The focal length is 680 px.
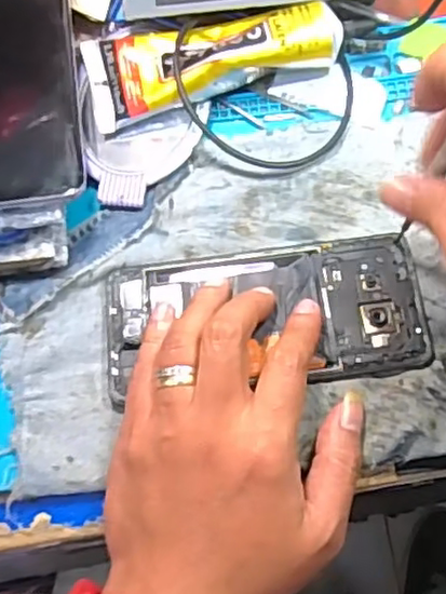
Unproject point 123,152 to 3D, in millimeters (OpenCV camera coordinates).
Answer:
(-56, -82, 390)

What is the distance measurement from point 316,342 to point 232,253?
7.3 cm

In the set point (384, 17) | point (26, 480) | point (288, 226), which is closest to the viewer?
point (26, 480)

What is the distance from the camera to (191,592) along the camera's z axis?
29.4 centimetres

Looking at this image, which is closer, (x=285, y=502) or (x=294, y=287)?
(x=285, y=502)

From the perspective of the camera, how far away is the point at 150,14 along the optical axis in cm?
39.9

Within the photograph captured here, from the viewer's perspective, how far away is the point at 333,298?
35.2cm

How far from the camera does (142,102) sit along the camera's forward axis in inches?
15.17

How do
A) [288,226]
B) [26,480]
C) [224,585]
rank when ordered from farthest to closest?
[288,226] > [26,480] > [224,585]

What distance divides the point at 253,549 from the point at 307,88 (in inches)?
10.22

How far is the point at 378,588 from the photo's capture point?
1.037 meters

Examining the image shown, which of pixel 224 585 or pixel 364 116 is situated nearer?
pixel 224 585

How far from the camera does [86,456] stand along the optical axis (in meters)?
0.340

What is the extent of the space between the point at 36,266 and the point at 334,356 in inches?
6.51

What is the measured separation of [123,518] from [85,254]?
141mm

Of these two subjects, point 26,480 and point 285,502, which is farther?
point 26,480

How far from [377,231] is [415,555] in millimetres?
813

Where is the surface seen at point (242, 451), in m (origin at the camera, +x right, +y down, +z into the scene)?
(0.009, 0.066, 0.294)

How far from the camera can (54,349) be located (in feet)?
1.174

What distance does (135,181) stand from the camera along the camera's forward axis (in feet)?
1.261

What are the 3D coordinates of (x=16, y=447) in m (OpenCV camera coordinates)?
(-0.097, 0.071, 0.339)

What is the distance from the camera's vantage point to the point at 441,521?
1.025 metres

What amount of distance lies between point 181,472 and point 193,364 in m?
0.047
